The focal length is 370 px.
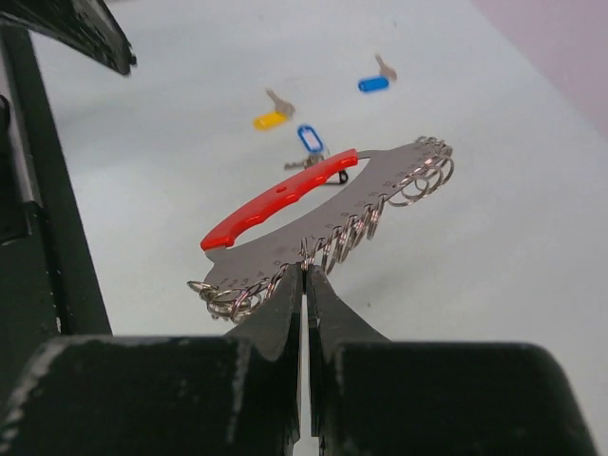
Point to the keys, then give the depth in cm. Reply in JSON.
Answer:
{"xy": [271, 119], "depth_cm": 49.3}

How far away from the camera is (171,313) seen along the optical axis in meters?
0.374

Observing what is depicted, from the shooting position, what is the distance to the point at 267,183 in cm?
45.0

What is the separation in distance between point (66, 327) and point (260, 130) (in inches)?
12.27

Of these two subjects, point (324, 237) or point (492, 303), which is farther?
point (492, 303)

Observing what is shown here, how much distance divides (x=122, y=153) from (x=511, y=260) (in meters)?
0.486

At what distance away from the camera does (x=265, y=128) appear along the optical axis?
1.596 feet

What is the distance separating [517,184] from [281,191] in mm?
394

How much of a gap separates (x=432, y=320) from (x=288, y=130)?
0.293 meters

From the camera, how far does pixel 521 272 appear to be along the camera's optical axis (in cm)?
43.1

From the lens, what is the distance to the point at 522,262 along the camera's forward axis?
436 mm

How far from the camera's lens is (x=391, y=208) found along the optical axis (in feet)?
1.484

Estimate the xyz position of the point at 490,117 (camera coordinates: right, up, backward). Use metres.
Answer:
(0.265, 0.164, -0.536)

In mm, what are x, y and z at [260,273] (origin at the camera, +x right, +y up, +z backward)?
(-20, -18, -155)

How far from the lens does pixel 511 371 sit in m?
0.032

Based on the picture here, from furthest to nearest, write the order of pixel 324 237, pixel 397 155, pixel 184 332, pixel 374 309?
pixel 374 309, pixel 184 332, pixel 397 155, pixel 324 237

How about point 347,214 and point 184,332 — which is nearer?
point 347,214

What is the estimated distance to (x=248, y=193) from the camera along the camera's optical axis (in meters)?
0.442
